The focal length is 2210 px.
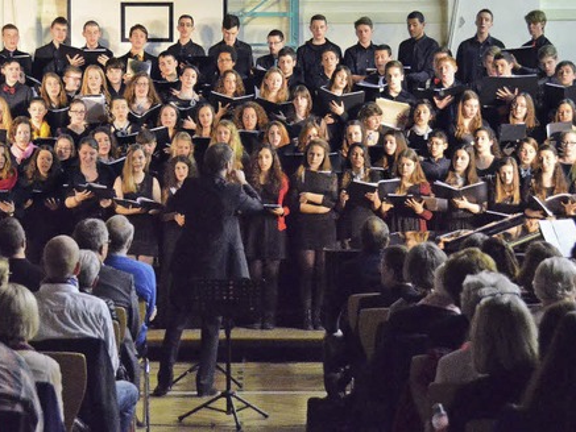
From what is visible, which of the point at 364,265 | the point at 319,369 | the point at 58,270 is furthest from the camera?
the point at 319,369

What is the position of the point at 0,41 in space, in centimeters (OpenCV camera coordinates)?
(-271, -165, 2080)

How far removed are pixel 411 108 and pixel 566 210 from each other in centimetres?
255

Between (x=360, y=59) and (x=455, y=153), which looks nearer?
(x=455, y=153)

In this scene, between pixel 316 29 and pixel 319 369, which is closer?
pixel 319 369

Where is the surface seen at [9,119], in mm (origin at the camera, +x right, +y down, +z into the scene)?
(-2022, -704, 16051)

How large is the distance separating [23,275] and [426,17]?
39.6 ft

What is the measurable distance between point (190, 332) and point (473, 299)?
24.2 ft

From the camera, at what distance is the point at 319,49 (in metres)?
18.2

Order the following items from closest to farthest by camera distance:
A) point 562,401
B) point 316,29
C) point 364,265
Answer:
point 562,401 < point 364,265 < point 316,29

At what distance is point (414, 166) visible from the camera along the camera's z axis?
14.9 meters

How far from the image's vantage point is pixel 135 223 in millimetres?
14612

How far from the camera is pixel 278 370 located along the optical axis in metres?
13.6

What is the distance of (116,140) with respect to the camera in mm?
15789

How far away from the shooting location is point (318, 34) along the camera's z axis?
59.9 ft

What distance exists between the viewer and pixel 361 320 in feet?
30.0

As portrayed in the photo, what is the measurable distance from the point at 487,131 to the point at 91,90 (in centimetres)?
302

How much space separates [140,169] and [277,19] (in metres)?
6.77

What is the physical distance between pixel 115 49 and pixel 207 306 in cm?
1022

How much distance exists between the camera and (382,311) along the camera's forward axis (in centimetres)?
902

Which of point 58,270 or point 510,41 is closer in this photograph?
point 58,270

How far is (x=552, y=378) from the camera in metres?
5.27

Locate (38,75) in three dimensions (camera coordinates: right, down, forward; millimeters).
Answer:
(-2028, -1143, 17982)
